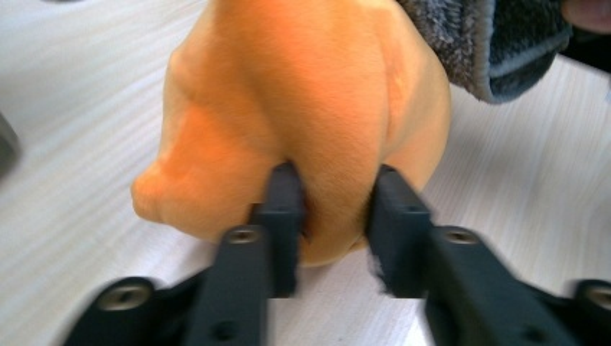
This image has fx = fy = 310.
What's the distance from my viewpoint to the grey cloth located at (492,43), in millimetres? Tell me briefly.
The grey cloth located at (492,43) lies at roughly 131 millimetres from the camera.
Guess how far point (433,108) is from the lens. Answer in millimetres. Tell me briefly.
The camera sees point (433,108) at a depth of 119 millimetres.
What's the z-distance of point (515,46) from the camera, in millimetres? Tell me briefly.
From the lens, point (515,46) is about 133 millimetres away.
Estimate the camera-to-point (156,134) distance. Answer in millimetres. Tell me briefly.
Along the camera's viewing axis, point (156,134) is 194 millimetres out.
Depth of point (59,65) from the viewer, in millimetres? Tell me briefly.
Relative to the camera, point (59,65) sits at a depth of 222 millimetres.
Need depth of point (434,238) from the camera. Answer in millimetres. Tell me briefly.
Relative to the camera, point (434,238) sits at a depth of 72 millimetres.
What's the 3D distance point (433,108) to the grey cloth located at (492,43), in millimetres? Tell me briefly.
Straight-line distance, point (433,108) to the grey cloth located at (492,43): 44 millimetres.
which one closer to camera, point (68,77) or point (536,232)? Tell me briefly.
Between point (68,77) and point (536,232), the one that comes first in depth is point (536,232).
